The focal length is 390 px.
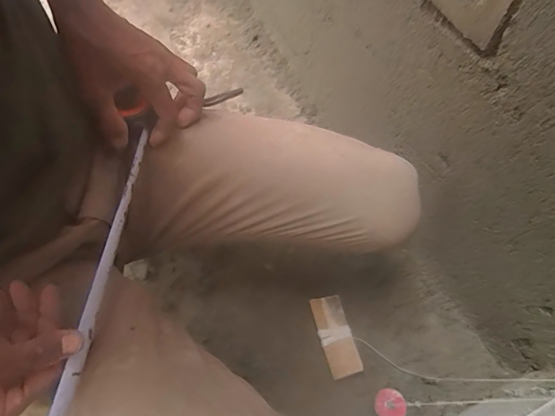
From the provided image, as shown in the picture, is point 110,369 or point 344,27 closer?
point 110,369

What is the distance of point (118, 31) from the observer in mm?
382

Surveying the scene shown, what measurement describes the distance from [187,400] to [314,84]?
68.7 centimetres

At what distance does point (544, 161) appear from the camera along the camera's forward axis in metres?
0.40

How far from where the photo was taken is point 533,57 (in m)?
0.36

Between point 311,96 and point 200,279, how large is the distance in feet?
1.56

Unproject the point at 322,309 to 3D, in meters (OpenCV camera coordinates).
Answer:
(0.075, 0.168, 0.655)

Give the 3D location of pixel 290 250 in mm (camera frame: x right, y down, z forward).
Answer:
(24, 78, 723)

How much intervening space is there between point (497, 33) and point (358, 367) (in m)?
0.48

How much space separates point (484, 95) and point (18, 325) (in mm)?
518

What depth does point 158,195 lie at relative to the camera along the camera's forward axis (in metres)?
0.47

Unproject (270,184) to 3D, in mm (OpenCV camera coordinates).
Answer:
(-8, -27, 447)

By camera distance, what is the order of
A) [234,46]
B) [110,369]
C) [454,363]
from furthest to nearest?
[234,46] > [454,363] > [110,369]

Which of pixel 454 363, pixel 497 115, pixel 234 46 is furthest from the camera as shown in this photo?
pixel 234 46

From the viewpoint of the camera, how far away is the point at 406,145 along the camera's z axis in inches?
24.15

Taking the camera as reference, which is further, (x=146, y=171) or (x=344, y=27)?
(x=344, y=27)

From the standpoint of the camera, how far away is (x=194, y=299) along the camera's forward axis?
68.9cm

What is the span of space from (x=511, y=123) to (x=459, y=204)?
15.8 cm

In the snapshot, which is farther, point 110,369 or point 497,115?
point 497,115

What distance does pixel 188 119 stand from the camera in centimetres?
46.2

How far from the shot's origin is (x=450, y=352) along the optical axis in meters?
0.63

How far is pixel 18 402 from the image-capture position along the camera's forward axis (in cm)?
31.7

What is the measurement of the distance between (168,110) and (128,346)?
245mm
